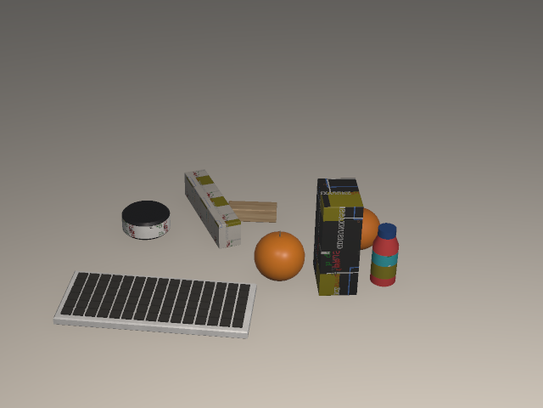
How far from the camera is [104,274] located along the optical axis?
165.4cm

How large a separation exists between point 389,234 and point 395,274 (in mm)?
84

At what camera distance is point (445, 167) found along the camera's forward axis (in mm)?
2027

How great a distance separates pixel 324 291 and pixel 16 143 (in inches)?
31.28

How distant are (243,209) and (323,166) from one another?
26.7cm

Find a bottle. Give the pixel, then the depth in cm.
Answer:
(384, 256), 163.9 cm

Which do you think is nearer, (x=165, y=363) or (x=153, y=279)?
(x=165, y=363)

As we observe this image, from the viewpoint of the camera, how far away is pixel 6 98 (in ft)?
7.42

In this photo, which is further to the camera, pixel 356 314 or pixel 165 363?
pixel 356 314

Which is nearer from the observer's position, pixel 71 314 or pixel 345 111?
pixel 71 314

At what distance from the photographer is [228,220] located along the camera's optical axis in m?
1.75

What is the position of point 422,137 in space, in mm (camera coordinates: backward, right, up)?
(-2141, 318, 141)

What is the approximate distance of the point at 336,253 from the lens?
5.260ft

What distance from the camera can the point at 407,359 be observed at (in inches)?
59.45

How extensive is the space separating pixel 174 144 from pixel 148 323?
616 mm

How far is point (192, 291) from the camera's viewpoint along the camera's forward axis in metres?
1.62

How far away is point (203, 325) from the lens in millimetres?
1549

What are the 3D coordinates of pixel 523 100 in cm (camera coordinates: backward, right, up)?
(-231.0, 57.3, 23.5)

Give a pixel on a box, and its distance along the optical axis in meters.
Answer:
(213, 209), 1.776 meters
